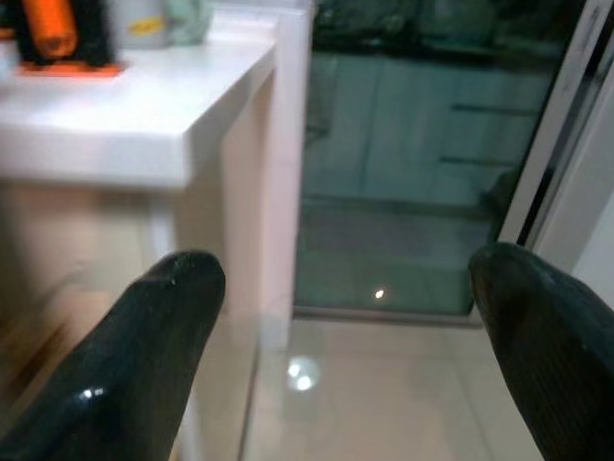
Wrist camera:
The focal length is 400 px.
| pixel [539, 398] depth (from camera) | 72 millimetres |
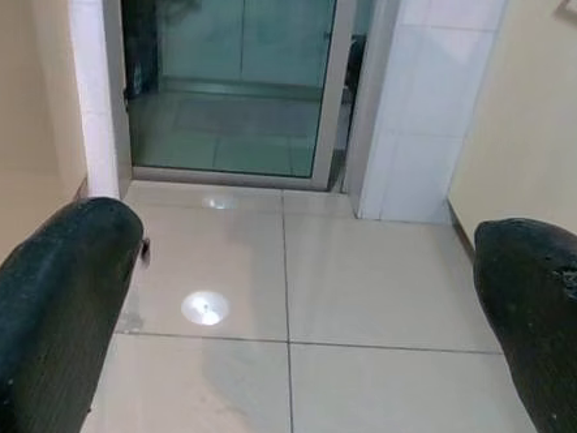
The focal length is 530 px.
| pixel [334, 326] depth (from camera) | 1100 millimetres |
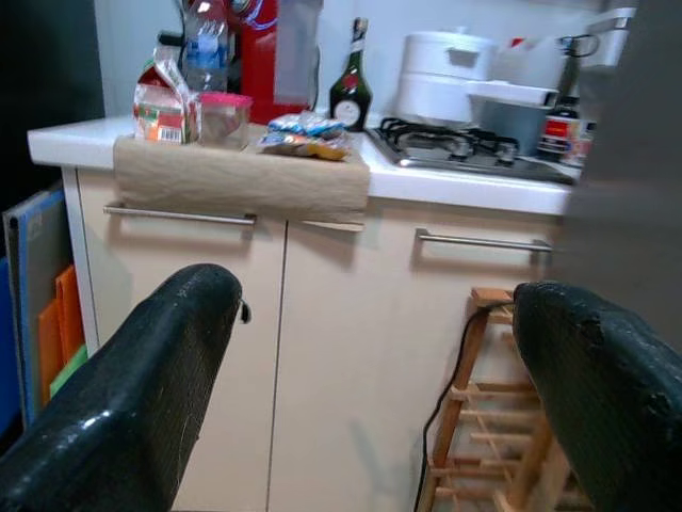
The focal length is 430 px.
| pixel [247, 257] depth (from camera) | 649 millimetres |
